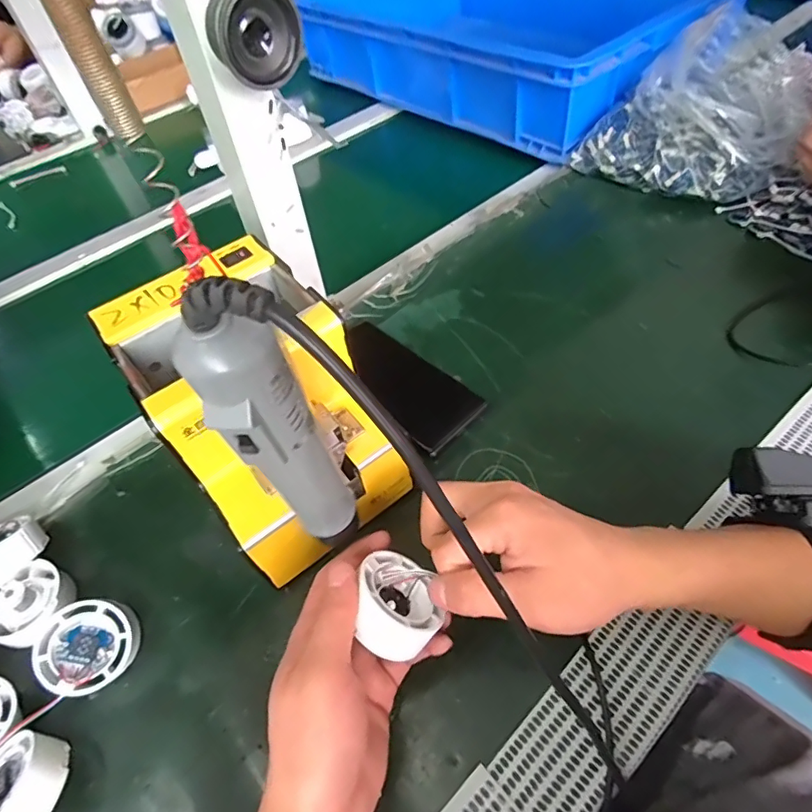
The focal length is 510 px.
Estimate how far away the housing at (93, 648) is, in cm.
33.6
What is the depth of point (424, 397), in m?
0.455
